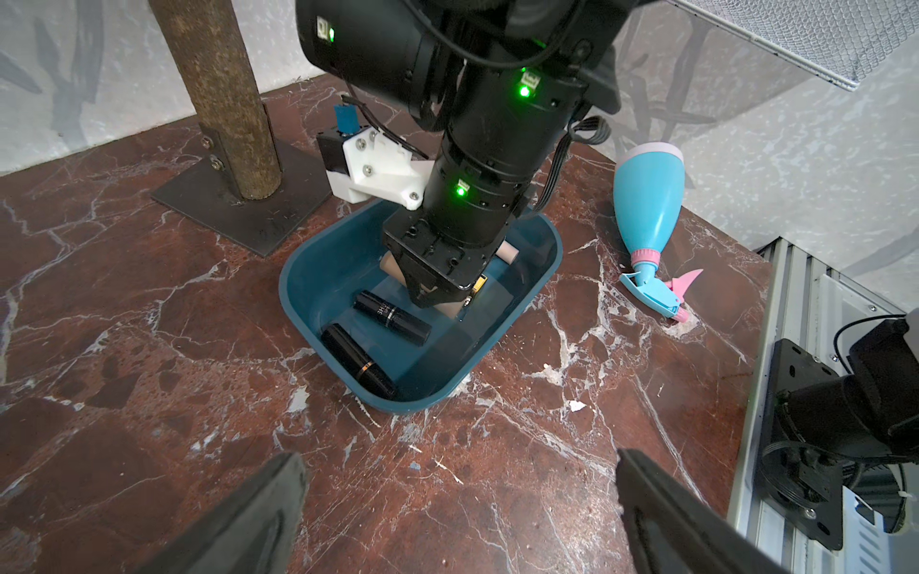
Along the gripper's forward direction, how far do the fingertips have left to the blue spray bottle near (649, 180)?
~35.8 cm
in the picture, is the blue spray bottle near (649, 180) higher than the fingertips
yes
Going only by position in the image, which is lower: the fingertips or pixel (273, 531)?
pixel (273, 531)
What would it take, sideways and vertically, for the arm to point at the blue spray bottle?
24.4 cm to the right / 1.4 cm up
